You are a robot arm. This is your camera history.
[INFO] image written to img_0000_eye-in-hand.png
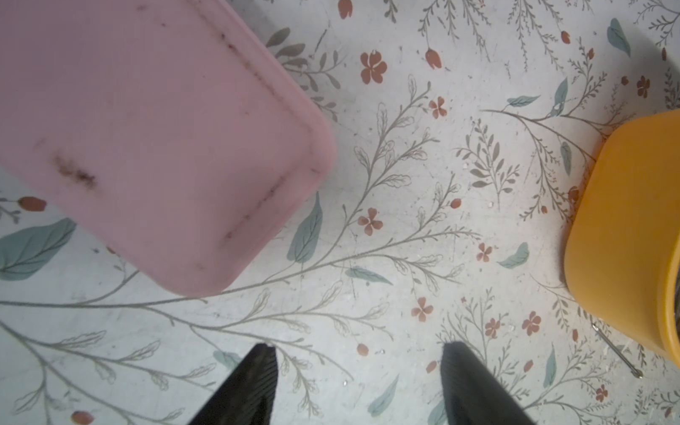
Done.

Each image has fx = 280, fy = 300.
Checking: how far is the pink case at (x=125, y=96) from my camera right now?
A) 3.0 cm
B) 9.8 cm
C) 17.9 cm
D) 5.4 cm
B)
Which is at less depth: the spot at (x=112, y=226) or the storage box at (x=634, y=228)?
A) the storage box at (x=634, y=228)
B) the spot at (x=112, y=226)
B)
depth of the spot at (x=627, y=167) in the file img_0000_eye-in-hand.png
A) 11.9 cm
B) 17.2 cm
B)
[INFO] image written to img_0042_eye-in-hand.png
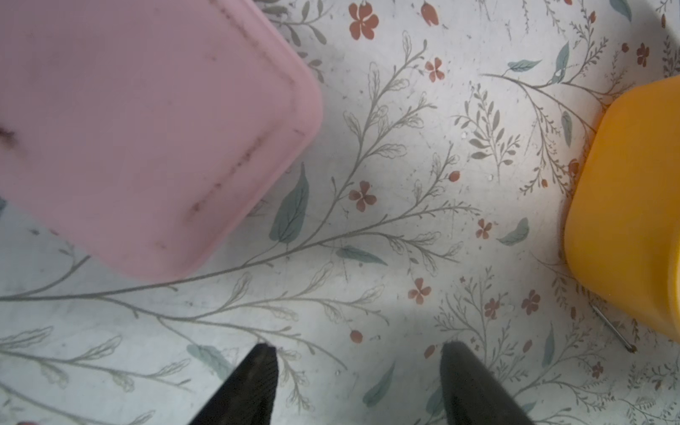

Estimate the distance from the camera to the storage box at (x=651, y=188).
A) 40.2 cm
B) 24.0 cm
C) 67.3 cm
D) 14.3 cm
D)
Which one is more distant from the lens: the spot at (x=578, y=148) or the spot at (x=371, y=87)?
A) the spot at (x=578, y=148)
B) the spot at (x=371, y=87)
A)
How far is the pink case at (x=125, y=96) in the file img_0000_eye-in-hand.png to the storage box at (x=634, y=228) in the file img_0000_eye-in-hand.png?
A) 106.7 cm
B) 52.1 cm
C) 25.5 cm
C)
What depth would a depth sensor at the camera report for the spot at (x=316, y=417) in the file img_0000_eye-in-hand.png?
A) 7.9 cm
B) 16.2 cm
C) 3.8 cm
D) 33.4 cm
B)
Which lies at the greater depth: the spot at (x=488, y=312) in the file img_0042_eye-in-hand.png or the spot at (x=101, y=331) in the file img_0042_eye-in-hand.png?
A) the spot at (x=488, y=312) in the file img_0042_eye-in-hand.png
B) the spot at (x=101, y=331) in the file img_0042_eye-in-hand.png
A)
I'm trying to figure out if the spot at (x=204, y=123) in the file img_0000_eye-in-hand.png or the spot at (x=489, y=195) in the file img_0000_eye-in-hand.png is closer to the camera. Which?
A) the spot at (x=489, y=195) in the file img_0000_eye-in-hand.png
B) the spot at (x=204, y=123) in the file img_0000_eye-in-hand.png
B)
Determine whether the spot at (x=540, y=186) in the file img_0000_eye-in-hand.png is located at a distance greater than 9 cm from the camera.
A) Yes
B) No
A)
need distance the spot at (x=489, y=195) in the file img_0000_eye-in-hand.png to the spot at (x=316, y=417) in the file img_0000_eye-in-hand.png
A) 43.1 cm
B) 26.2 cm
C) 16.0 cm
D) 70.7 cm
C)
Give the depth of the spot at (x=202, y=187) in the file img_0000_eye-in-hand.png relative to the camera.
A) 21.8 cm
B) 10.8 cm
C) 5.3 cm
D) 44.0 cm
B)
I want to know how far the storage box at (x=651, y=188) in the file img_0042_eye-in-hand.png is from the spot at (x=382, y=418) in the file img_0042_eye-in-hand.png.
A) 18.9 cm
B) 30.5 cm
A)
